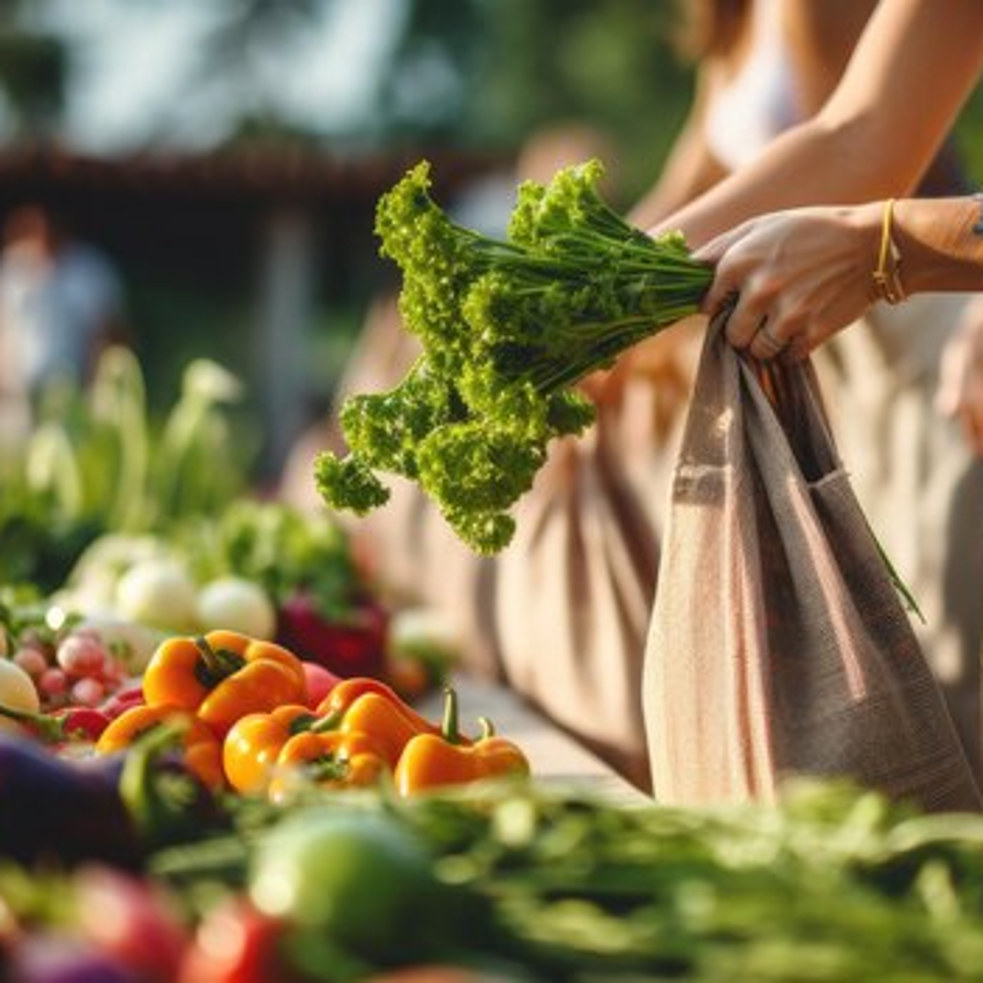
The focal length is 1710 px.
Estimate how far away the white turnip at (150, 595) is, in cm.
328.3
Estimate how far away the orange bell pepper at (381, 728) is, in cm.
203.5
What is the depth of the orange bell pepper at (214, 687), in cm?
225.8
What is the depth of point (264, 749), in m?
2.006
